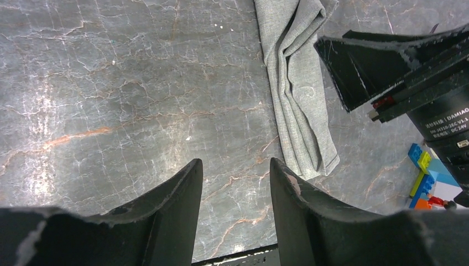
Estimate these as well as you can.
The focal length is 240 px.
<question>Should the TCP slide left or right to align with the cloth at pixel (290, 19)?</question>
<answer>right</answer>
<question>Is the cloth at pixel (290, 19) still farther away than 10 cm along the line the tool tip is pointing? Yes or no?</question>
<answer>yes</answer>
